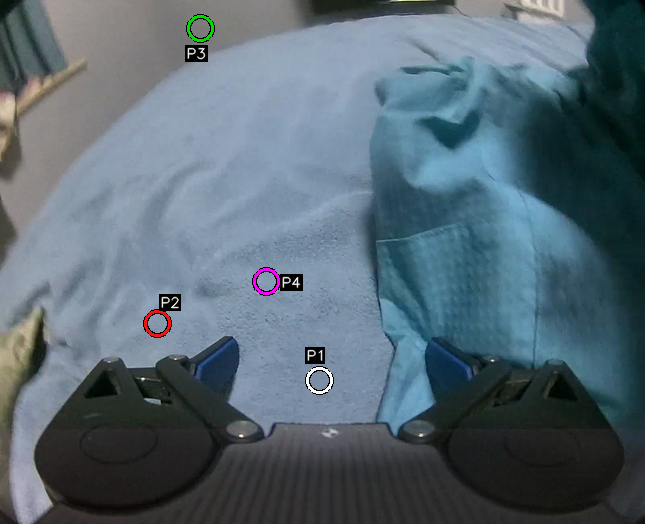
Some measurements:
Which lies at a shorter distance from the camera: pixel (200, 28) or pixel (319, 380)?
Closer: pixel (319, 380)
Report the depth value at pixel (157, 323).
7.3 inches from the camera.
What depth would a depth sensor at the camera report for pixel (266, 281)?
Maybe 7.5 inches.
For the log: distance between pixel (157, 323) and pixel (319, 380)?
Roughly 4.9 inches in a straight line.
